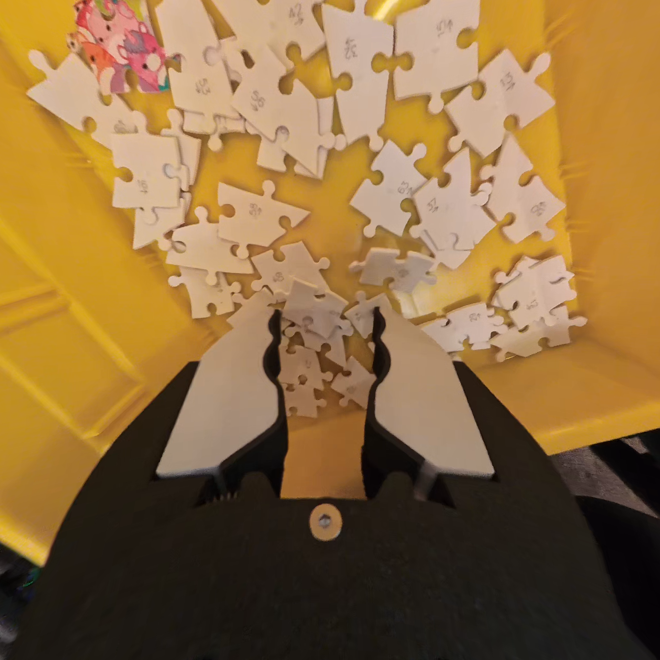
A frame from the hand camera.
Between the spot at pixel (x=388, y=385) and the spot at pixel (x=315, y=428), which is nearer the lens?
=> The spot at pixel (x=388, y=385).
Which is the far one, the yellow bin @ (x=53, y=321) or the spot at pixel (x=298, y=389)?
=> The spot at pixel (x=298, y=389).
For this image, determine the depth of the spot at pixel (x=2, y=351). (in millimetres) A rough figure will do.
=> ~78 mm.
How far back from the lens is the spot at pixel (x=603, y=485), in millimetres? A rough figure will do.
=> ~1128 mm.
